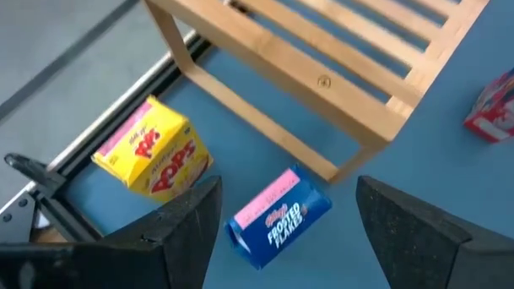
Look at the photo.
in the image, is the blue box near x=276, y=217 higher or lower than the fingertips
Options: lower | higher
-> lower
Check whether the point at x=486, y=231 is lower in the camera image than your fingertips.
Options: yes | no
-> yes
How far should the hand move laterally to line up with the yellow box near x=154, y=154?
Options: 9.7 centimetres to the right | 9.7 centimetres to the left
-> 9.7 centimetres to the left
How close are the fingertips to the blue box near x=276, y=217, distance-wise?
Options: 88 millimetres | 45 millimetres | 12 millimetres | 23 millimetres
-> 88 millimetres
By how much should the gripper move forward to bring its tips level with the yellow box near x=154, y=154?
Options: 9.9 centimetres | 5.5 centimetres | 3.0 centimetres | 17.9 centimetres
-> 9.9 centimetres
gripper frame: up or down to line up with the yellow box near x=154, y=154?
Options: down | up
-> down
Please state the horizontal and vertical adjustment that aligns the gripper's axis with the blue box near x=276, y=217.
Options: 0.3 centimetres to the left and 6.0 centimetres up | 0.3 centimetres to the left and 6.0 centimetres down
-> 0.3 centimetres to the left and 6.0 centimetres down
